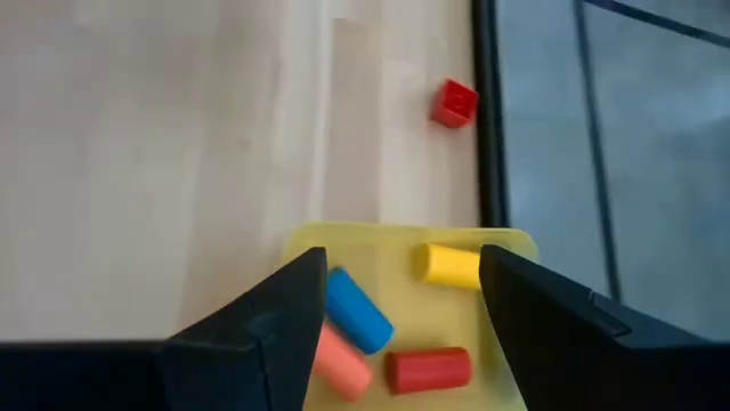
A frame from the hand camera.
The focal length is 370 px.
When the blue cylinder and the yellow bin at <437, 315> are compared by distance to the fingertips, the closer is the blue cylinder.
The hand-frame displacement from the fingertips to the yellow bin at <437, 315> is 5.0 cm right, 13.8 cm down and 16.0 cm forward.
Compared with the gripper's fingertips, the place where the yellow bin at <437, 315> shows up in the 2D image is lower.
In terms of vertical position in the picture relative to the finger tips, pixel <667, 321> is further down.
